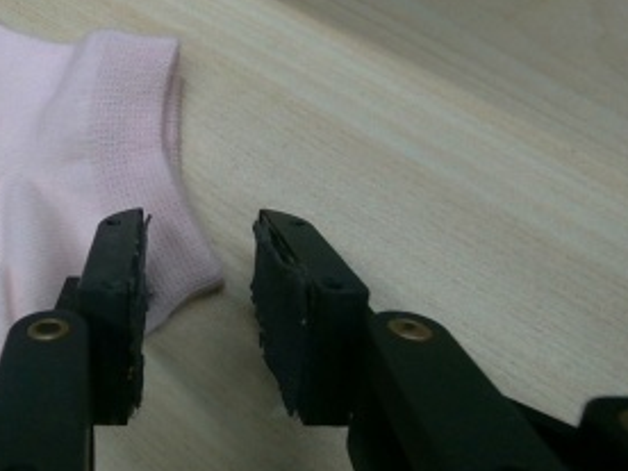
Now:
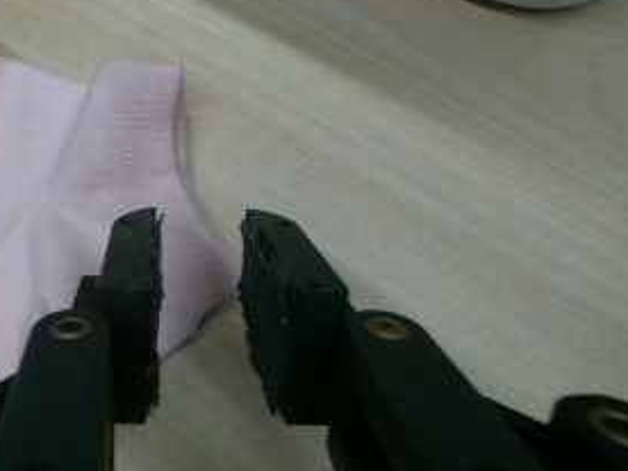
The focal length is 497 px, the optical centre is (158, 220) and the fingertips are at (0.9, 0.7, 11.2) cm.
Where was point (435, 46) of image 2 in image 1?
out of view
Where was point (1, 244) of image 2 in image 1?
out of view
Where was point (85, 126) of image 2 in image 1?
[65, 94]
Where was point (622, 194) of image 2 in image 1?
out of view
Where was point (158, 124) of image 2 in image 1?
[147, 96]
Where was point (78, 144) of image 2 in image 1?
[57, 112]
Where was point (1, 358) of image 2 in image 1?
out of view
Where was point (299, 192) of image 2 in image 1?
[290, 153]
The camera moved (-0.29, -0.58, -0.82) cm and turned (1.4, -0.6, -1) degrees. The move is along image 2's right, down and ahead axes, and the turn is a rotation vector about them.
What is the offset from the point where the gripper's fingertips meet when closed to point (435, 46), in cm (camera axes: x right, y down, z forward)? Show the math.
Match in image 1: out of view, so can't triangulate
Estimated depth ≈ 14.4 cm
Right of the camera = (x - centre x) × depth / focal length = (435 - 158) × 14.4 / 497 = 8.0 cm
Down from the camera = (y - centre y) × depth / focal length = (46 - 220) × 14.4 / 497 = -5.0 cm
From the fingertips = (right, down, depth) - fingertips = (8.0, -5.0, 14.4) - (0.9, 0.7, 11.2) = (7.1, -5.7, 3.2) cm
Between the fingers? no
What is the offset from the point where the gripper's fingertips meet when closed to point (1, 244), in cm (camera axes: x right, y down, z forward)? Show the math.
Match in image 1: out of view, so can't triangulate
Estimated depth ≈ 13.4 cm
Right of the camera = (x - centre x) × depth / focal length = (1 - 158) × 13.4 / 497 = -4.2 cm
Down from the camera = (y - centre y) × depth / focal length = (244 - 220) × 13.4 / 497 = 0.6 cm
From the fingertips = (right, down, depth) - fingertips = (-4.2, 0.6, 13.4) - (0.9, 0.7, 11.2) = (-5.1, -0.1, 2.2) cm
Between the fingers? no
